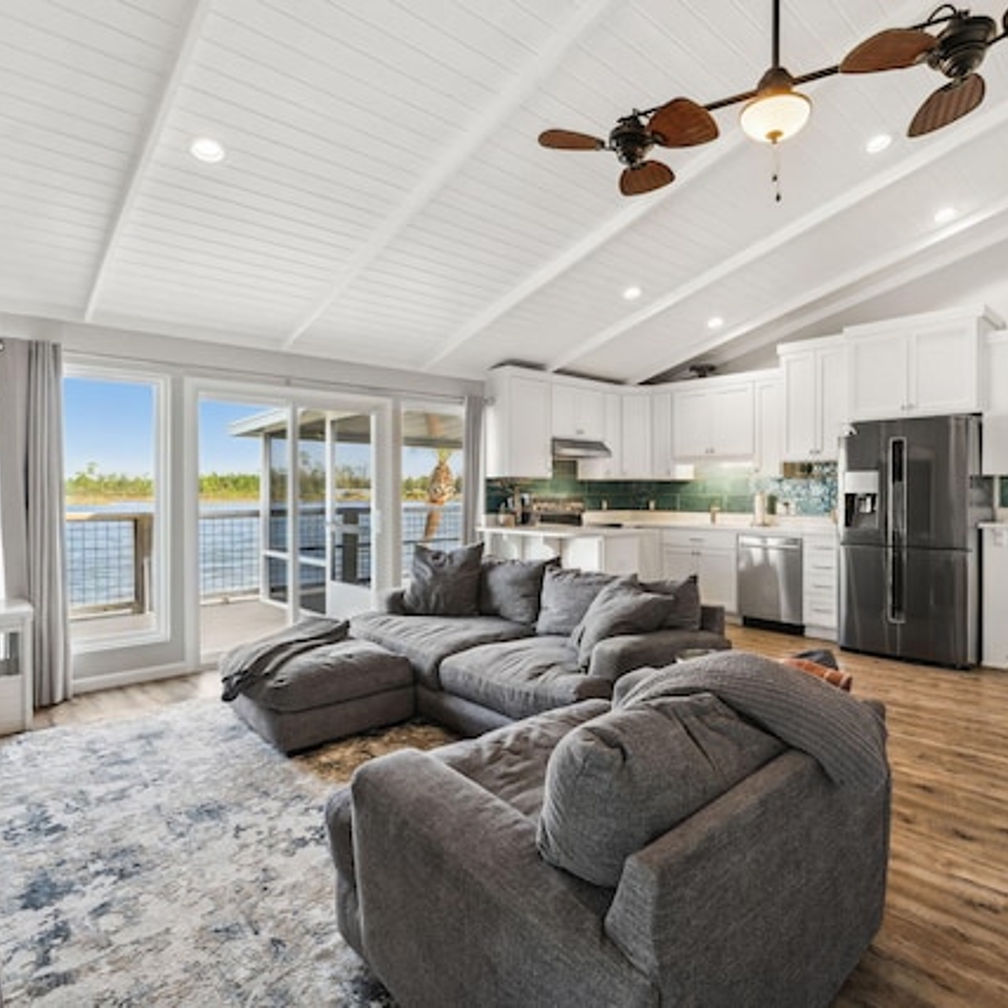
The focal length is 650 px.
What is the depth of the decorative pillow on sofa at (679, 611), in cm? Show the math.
Edge pixels: (642, 587), (699, 587)
Actual size ≈ 30.0 cm
Size in the image = 699 - 642 = 57 px
Distance = focal length * actual size / size in the image = 650 * 30.0 / 57 = 342.1 cm
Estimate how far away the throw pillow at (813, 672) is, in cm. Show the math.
Edge pixels: (781, 659), (851, 684)
Actual size ≈ 24.8 cm
Size in the image = sqrt((851 - 781)^2 + (684 - 659)^2) = 74 px
Distance = focal length * actual size / size in the image = 650 * 24.8 / 74 = 217.8 cm
